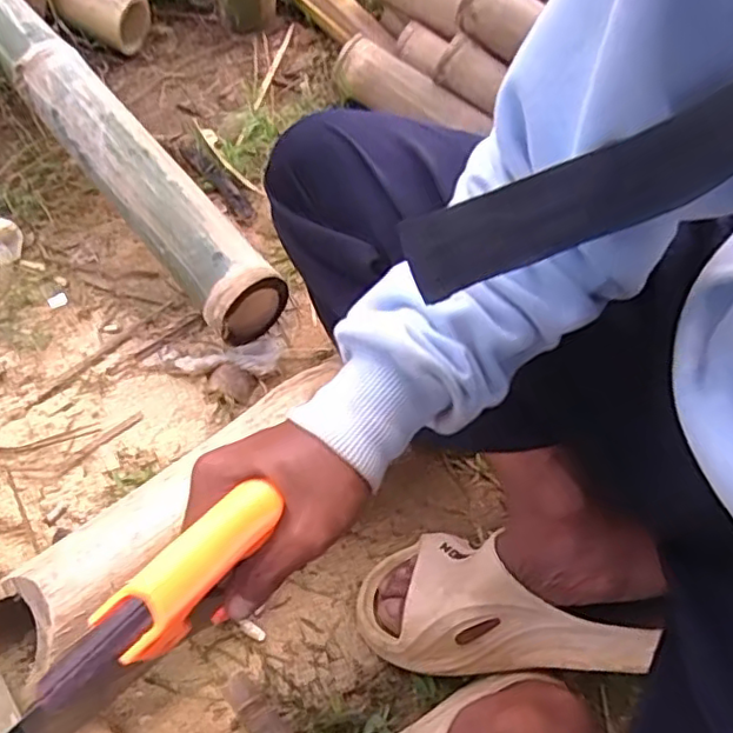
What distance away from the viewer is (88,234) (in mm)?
798

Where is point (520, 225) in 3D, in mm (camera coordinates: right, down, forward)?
(59, -55, 287)

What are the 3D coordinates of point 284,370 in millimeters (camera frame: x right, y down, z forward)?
(-90, 5, 702)

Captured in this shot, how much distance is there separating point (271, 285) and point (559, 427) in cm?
29.0

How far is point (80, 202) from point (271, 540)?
65.4cm

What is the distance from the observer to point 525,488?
52.6cm

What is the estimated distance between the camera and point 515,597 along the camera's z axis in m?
0.521

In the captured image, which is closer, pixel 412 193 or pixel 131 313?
pixel 412 193

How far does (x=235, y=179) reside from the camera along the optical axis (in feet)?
2.762

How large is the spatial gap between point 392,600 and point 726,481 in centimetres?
31.1

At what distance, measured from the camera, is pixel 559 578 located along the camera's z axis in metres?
0.511

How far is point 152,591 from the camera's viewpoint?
0.302 meters

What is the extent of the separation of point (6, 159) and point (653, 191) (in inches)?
32.70

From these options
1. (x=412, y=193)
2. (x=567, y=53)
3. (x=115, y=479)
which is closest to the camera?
(x=567, y=53)

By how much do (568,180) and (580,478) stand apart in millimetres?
275

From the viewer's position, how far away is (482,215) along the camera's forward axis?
0.946 ft

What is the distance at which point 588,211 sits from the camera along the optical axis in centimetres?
28.4

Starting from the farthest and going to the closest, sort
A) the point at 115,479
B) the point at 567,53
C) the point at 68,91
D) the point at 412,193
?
the point at 68,91 → the point at 115,479 → the point at 412,193 → the point at 567,53

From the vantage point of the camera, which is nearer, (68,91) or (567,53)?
(567,53)

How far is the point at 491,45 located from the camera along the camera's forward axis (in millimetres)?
839

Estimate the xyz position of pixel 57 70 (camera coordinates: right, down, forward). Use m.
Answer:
(-0.346, -0.328, 0.731)

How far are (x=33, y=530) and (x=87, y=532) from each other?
0.599 ft

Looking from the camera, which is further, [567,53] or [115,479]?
[115,479]
